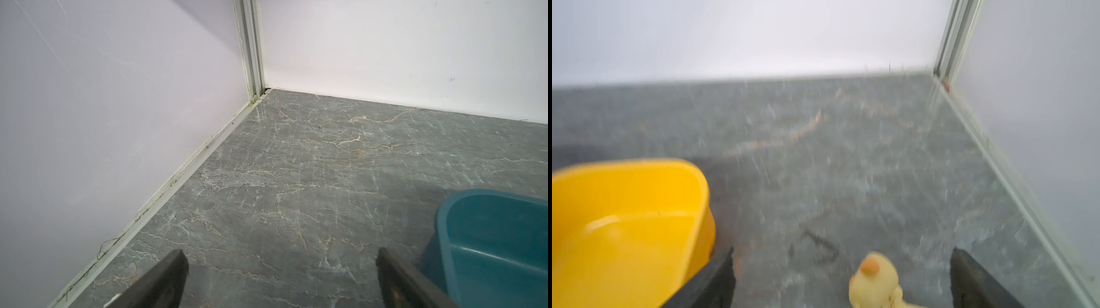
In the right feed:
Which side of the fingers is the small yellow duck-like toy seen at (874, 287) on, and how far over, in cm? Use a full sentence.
The lateral offset of the small yellow duck-like toy seen at (874, 287) from the gripper fingertips is 2.8 centimetres to the right.
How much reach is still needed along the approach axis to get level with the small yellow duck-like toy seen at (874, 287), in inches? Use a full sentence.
Moving straight along its axis, the tool tip reaches the level of the small yellow duck-like toy seen at (874, 287) after 2.3 inches.
